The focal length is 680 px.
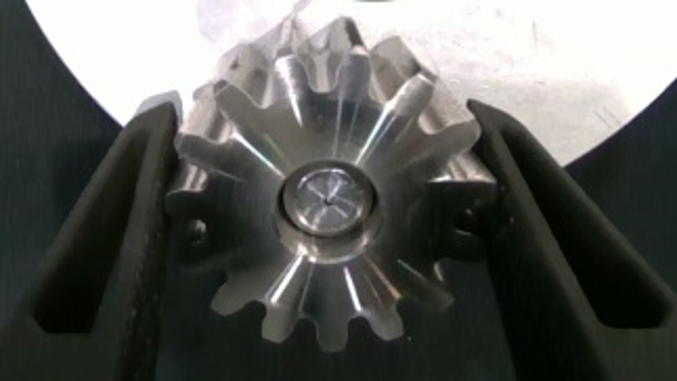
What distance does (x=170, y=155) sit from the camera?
0.352ft

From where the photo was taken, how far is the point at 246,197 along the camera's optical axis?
10.1 cm

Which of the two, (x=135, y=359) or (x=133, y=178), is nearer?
(x=135, y=359)

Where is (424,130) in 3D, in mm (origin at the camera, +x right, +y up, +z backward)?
(12, 9, -101)

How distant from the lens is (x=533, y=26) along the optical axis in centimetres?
12.8

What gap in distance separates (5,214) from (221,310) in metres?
0.07

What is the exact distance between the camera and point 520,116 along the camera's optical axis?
135mm

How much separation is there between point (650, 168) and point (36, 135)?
4.95 inches

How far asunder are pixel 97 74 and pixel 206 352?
0.230 feet

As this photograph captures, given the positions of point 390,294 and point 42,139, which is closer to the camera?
point 390,294

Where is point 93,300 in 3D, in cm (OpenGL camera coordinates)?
(-3.2, -1.4, -8.7)

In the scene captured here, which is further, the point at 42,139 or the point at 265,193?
the point at 42,139

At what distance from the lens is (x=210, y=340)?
0.16m

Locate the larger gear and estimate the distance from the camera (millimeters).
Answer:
(323, 208), 102 millimeters

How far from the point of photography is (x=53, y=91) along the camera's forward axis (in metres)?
0.13

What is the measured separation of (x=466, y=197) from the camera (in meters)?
0.10

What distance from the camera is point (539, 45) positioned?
12.9cm
